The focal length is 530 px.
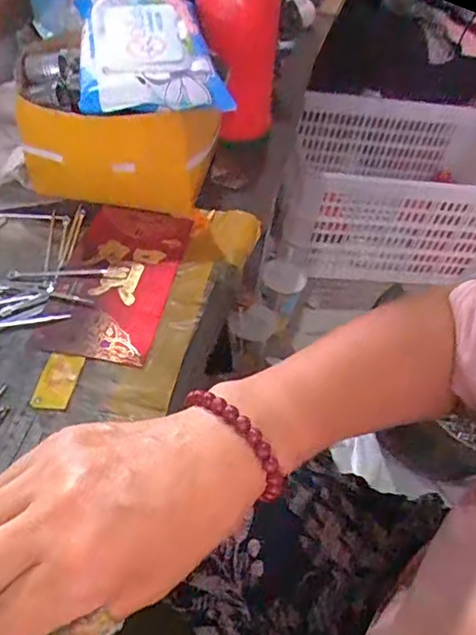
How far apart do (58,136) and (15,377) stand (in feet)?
0.683

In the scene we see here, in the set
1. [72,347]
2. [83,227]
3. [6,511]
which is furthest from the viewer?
[83,227]

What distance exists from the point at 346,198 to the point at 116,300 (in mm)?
922

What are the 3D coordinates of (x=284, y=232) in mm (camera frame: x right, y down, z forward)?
(111, -204, 1282)

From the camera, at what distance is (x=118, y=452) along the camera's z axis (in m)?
0.237

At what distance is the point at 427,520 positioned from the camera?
1.583ft

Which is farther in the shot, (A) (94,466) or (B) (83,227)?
(B) (83,227)

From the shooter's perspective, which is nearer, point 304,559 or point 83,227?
point 304,559

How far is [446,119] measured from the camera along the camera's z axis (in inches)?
68.58

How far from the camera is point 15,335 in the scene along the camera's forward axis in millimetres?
382

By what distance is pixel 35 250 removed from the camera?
1.445 feet

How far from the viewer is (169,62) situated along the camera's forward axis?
1.324 feet

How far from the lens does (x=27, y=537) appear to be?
20.5cm

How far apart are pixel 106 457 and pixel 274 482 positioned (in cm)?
8.1

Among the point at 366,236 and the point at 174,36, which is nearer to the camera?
the point at 174,36

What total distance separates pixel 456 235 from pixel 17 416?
129.6 centimetres

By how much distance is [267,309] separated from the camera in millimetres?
1043

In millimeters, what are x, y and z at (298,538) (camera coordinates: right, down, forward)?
(47, 173, 416)

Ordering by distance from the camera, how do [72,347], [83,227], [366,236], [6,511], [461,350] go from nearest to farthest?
[6,511], [461,350], [72,347], [83,227], [366,236]

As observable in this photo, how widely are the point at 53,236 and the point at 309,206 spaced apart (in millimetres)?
841

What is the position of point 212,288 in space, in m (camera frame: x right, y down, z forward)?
(-0.020, -0.023, 0.428)

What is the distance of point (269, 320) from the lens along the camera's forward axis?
3.462ft

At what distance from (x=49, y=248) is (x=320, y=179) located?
818mm
